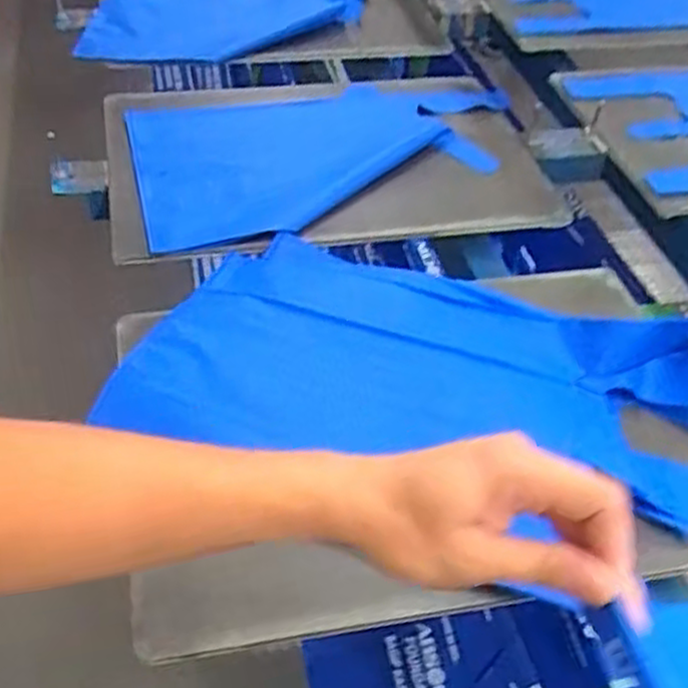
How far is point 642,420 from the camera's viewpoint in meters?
0.794

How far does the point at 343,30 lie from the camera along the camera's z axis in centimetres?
144.3

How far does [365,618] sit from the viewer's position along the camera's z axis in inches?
25.25

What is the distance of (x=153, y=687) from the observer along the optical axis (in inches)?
39.40

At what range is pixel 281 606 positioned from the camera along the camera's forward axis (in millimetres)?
649

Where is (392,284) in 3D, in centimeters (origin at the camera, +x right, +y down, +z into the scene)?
(5.6, -6.8, 90.2)

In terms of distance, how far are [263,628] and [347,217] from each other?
62.6 cm

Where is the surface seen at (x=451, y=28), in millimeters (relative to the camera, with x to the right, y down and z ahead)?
(218, -639, 1628)

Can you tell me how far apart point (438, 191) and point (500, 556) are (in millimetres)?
874

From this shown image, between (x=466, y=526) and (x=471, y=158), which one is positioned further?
(x=471, y=158)

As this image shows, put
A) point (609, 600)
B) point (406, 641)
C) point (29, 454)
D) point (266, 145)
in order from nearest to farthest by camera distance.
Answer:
point (609, 600)
point (29, 454)
point (266, 145)
point (406, 641)

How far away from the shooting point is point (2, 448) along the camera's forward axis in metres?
0.360

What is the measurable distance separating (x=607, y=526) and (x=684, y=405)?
52.6 centimetres

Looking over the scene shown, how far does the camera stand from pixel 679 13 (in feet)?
5.326

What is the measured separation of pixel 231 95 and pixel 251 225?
0.354 m

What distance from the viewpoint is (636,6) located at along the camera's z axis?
1.612 metres

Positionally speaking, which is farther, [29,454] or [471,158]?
[471,158]

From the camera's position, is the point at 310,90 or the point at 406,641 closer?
the point at 310,90

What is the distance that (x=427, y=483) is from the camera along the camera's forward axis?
34.7cm

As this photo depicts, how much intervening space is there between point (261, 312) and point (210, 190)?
0.251 m

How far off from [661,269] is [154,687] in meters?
1.953

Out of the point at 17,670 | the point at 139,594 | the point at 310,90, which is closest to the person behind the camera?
the point at 139,594

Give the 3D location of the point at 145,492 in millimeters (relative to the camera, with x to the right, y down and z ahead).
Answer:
(-94, 70, 360)
